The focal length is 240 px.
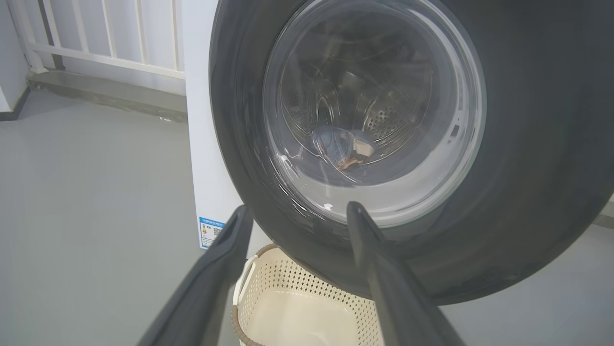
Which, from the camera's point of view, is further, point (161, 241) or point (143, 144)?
point (143, 144)

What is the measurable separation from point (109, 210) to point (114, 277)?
9.08 inches

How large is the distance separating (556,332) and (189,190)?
1.138 meters

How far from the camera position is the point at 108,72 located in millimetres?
1100

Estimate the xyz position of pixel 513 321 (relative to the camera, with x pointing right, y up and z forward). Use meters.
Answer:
(0.551, -0.410, 0.592)

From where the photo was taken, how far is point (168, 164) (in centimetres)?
84.0

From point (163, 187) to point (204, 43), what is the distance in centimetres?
55.8

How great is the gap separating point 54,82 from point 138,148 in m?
0.647

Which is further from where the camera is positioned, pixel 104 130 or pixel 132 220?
pixel 104 130

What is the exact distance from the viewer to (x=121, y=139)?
892 millimetres

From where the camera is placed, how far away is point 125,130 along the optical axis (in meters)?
0.952

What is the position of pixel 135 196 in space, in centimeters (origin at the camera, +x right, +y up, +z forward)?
(-52.8, -8.5, 70.3)

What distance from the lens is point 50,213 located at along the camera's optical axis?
0.597 m

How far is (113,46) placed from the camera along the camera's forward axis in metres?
1.027

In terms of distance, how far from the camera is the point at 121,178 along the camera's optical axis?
0.740 meters

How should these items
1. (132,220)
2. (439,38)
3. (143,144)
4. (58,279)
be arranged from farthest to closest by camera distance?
(143,144) > (132,220) > (58,279) > (439,38)

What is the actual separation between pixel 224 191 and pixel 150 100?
2.825 ft

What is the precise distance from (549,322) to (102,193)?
135.2 centimetres

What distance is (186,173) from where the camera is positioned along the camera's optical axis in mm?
818

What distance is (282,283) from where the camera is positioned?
54.9 centimetres

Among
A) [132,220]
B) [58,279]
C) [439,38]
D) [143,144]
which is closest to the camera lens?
[439,38]

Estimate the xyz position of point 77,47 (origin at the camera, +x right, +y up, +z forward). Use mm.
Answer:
(-1085, 573, 1031)

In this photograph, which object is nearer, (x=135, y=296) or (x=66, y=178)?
(x=135, y=296)
